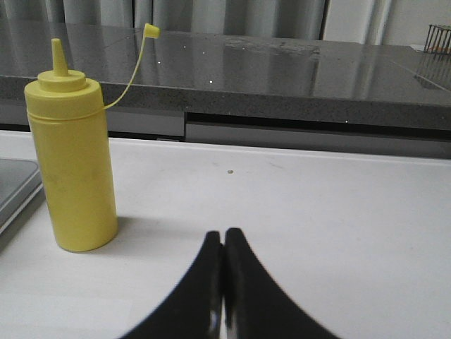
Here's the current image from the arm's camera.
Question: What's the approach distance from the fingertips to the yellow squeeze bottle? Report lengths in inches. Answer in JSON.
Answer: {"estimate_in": 7.1}

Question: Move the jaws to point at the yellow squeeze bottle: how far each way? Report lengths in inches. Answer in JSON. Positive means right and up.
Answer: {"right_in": -5.2, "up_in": 0.5}

